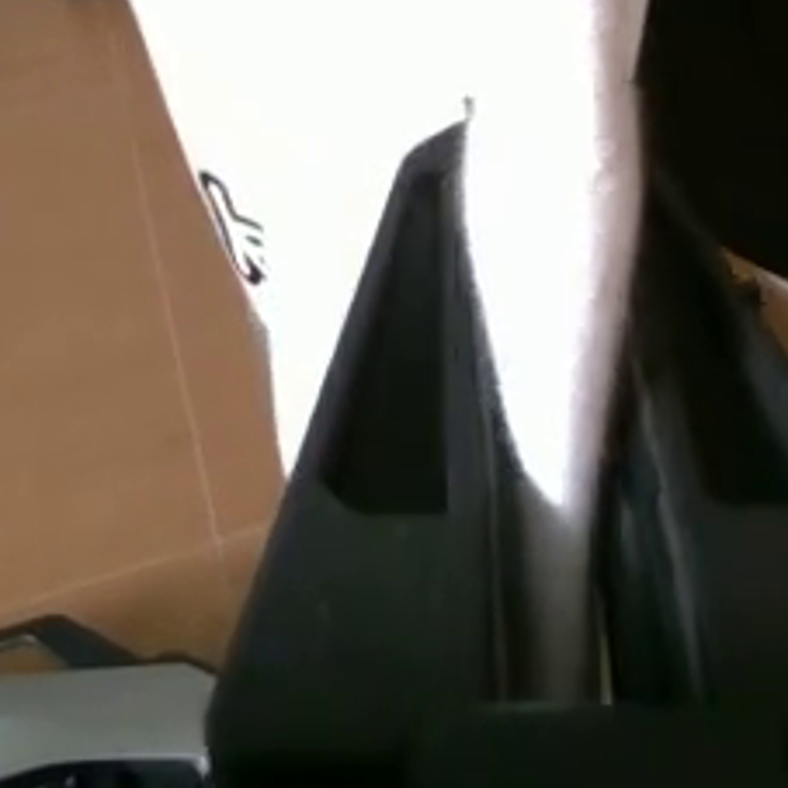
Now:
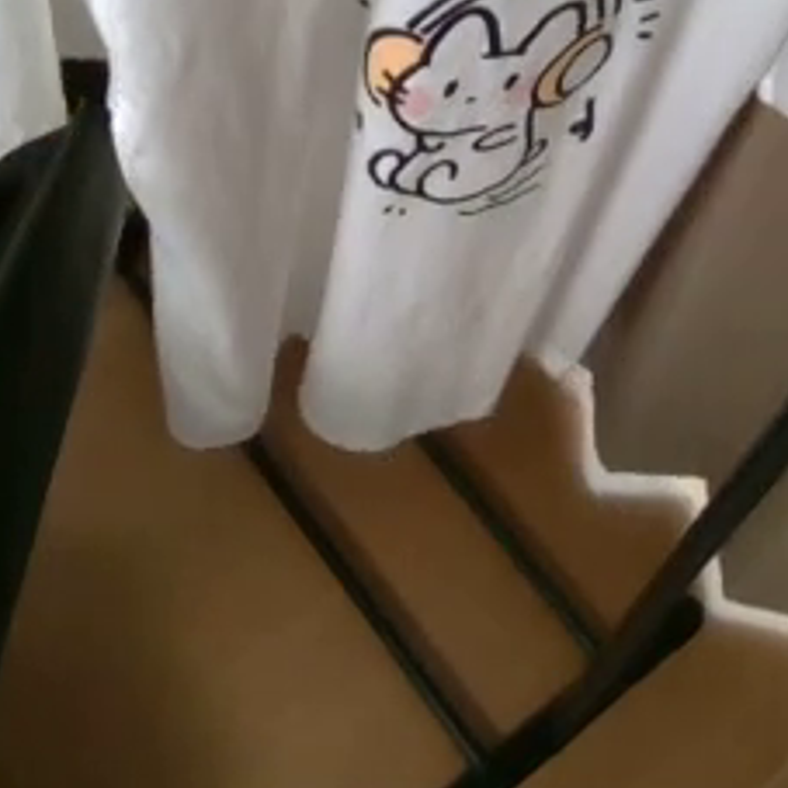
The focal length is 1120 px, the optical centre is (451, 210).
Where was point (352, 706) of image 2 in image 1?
out of view
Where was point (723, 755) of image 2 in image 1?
out of view
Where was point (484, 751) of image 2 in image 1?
out of view
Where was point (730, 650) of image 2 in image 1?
out of view
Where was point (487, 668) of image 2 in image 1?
out of view
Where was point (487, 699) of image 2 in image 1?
out of view
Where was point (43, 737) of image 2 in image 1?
out of view
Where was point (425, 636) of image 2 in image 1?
out of view
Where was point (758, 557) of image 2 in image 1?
out of view
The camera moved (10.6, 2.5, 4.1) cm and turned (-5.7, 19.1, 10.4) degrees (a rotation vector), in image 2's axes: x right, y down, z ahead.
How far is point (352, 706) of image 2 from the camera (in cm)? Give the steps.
Match in image 1: out of view, so can't triangulate
Estimated depth ~ 104.5 cm
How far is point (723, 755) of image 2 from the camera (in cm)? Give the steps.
Match in image 1: out of view, so can't triangulate
Estimated depth ~ 105.9 cm
